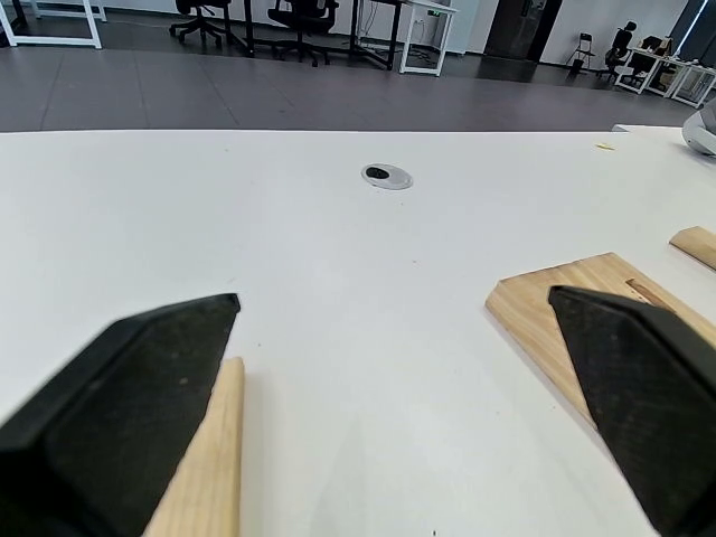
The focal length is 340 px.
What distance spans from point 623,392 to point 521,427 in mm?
142

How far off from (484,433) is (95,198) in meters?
0.338

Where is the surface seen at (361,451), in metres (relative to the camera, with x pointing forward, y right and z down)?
(0.168, -0.008, 0.083)

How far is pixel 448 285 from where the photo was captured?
0.277 metres

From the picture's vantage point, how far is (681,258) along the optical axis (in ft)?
1.267

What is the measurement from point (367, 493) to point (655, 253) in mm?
413

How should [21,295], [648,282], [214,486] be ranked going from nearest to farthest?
[214,486] < [21,295] < [648,282]

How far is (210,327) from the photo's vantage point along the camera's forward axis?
82 millimetres

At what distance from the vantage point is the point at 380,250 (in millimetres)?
295

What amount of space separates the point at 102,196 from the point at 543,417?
36.7cm

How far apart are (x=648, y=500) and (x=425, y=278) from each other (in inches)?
8.75

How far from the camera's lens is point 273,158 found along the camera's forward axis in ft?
1.253

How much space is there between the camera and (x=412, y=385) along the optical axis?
0.201m

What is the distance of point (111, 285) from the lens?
0.710 ft

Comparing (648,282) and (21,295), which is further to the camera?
(648,282)

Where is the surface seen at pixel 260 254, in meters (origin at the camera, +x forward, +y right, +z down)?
(0.264, -0.093, -0.024)

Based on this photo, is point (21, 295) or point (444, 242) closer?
point (21, 295)

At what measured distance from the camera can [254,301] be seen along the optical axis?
0.746 feet

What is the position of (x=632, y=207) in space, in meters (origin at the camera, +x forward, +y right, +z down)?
(0.475, 0.354, -0.108)

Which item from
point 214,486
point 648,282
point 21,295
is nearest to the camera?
point 214,486

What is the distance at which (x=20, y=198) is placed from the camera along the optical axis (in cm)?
25.9

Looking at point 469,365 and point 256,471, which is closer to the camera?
point 256,471

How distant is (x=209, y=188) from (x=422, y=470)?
29.6 cm
